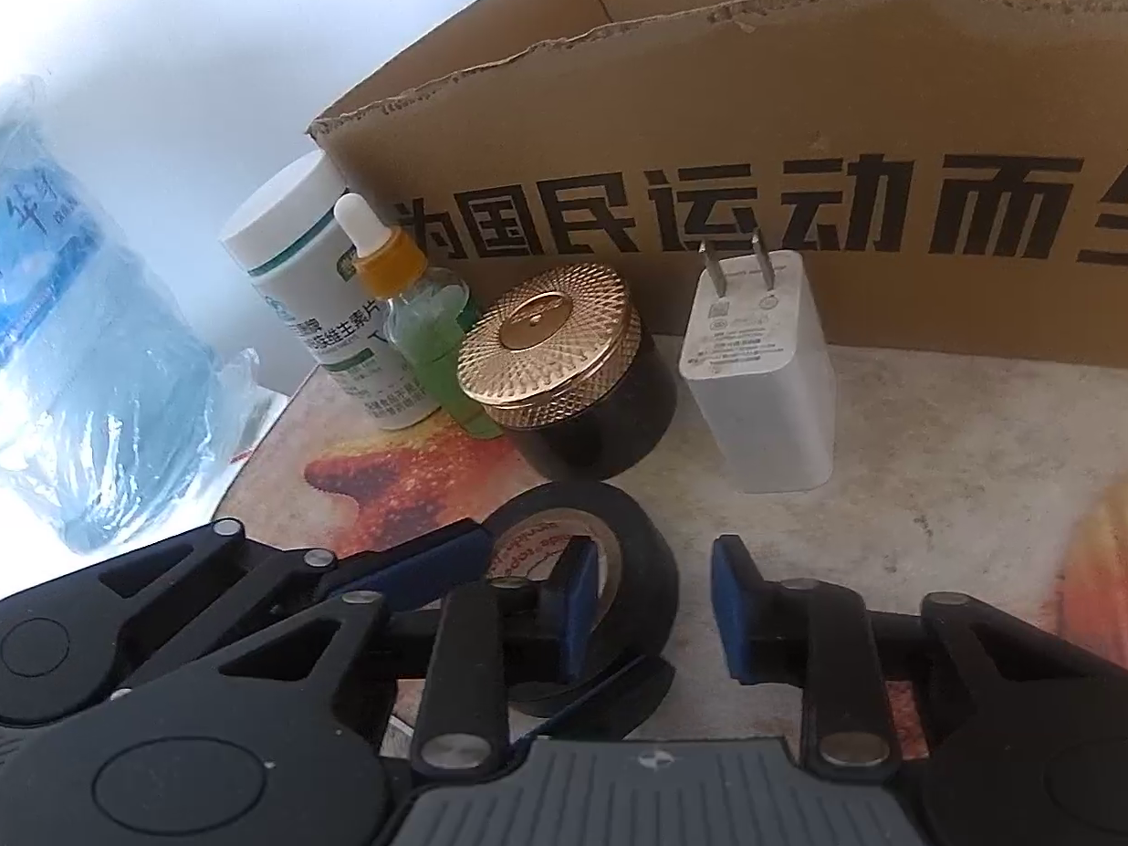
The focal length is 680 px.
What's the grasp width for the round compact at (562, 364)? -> 5.0 centimeters
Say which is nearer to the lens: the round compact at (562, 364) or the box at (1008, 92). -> The box
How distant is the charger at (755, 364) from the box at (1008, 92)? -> 8.0 centimeters
